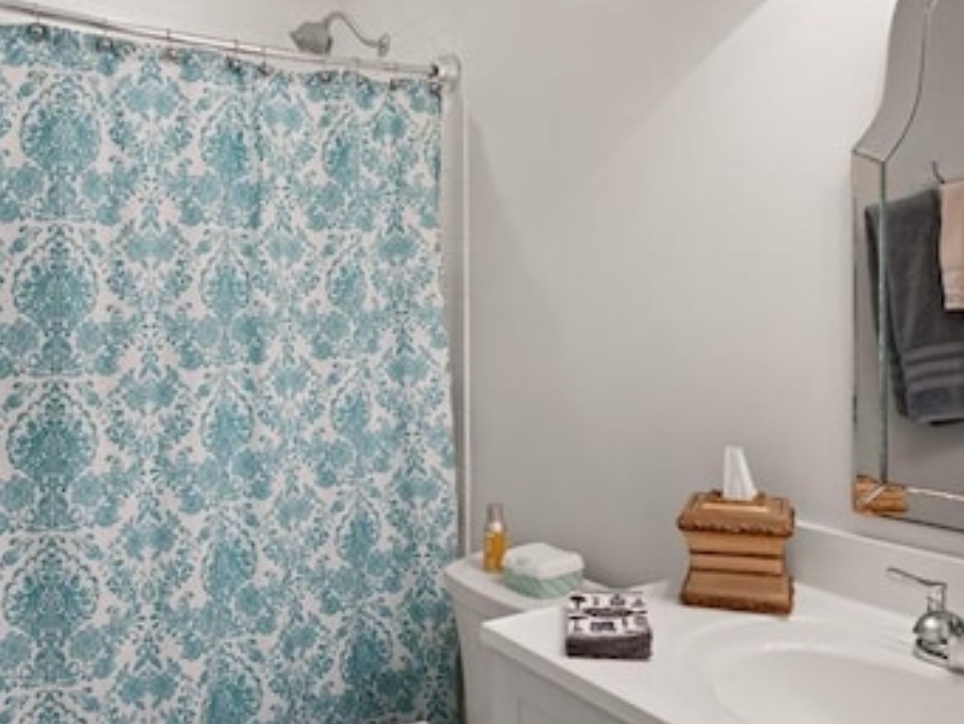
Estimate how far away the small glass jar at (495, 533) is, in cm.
198.1
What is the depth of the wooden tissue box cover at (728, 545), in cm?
138.9
